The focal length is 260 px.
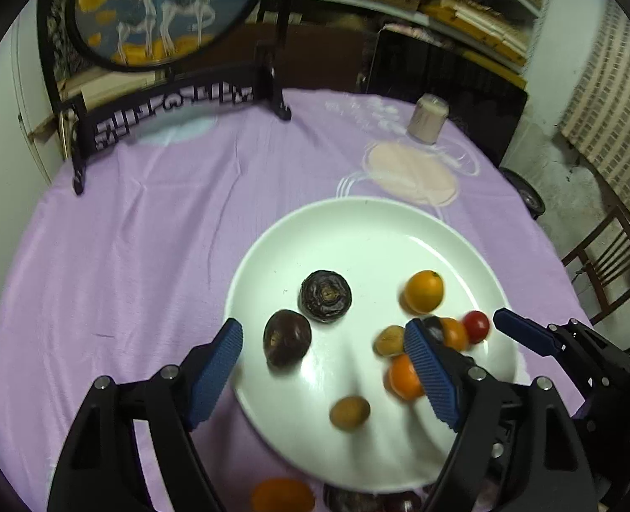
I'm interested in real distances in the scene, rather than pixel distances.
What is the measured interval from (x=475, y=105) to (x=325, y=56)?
1.00 metres

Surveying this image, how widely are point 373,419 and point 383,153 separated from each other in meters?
0.37

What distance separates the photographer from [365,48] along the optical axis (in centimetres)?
81.6

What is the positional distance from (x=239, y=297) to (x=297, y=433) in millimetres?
103

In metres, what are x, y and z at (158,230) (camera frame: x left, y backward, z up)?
(0.164, -0.234, 0.026)

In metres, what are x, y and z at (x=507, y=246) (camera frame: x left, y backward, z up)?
(-0.274, -0.293, 0.013)

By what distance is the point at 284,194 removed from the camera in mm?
289

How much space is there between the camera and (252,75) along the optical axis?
371 mm

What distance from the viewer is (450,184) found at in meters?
0.35

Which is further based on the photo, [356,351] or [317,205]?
[317,205]

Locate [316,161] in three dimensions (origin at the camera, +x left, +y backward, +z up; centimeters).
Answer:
(-0.1, -34.1, 13.1)

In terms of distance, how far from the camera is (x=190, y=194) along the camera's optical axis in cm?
27.2

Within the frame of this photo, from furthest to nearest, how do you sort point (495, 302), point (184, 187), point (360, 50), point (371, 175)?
point (360, 50) > point (371, 175) > point (184, 187) > point (495, 302)

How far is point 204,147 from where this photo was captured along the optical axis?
0.33m

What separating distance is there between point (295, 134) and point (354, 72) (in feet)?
2.71

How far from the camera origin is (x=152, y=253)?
21.7cm

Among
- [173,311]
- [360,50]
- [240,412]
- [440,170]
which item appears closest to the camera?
[240,412]

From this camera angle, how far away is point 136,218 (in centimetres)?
23.7

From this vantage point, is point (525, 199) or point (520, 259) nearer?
point (520, 259)

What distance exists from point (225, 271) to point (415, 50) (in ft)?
9.21

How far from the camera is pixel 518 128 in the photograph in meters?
1.05

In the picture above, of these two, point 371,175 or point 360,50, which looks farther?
point 360,50

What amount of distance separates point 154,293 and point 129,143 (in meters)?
0.31
